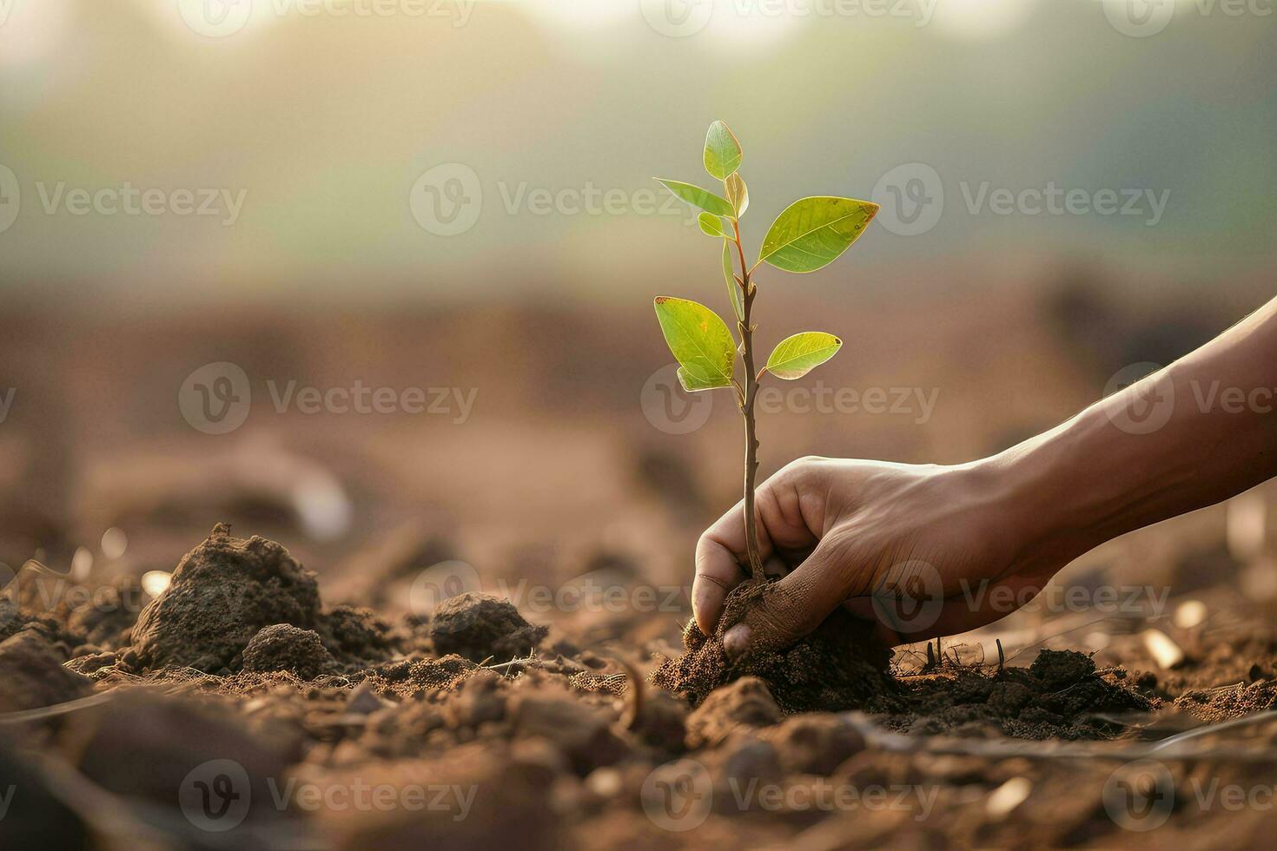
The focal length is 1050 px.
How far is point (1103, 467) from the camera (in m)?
0.39
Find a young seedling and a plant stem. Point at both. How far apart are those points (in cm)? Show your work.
Young seedling: at (712, 336), depth ~ 41.7 cm
Plant stem: at (747, 413), depth ~ 41.1 cm
Gap in the image plane ~ 3.3 cm
Depth gap = 41.7 - 41.1 = 0.6 cm
Total distance = sqrt(gap in the image plane**2 + depth gap**2) = sqrt(3.3**2 + 0.6**2) = 3.4 cm
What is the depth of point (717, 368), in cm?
42.2
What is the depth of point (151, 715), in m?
0.29
